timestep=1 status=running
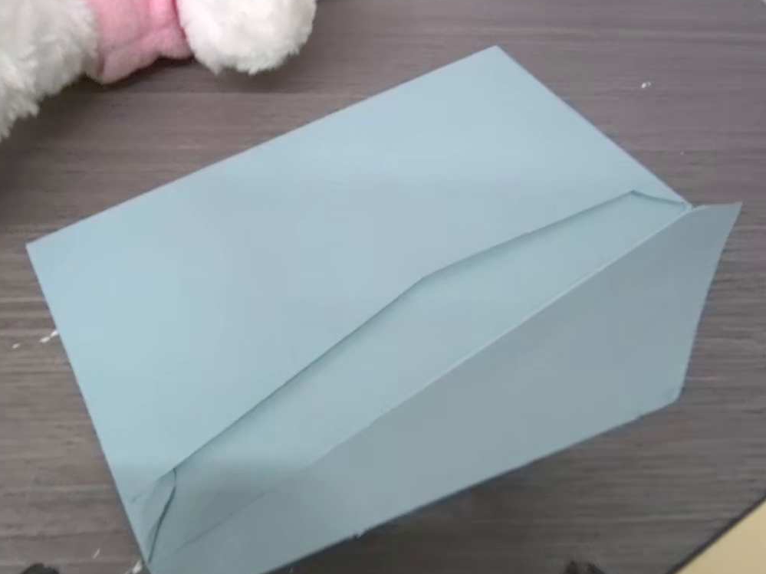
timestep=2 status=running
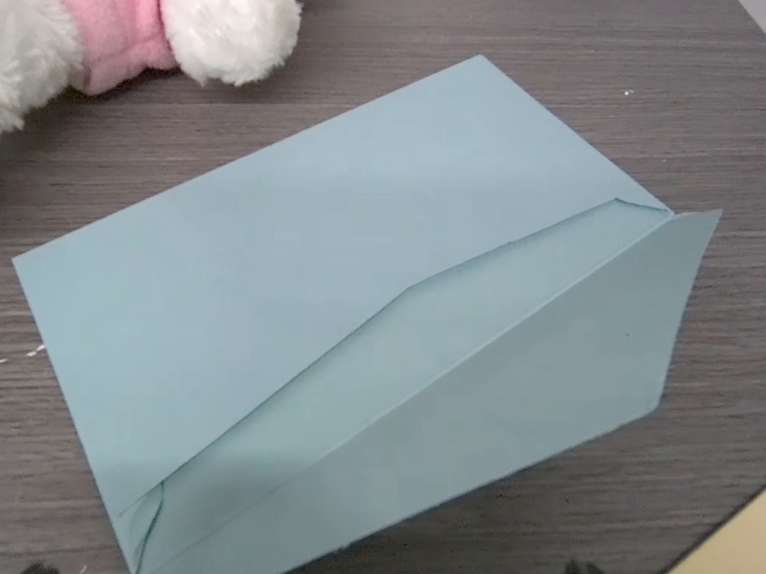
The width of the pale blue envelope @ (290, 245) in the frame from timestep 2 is 13.8 cm.
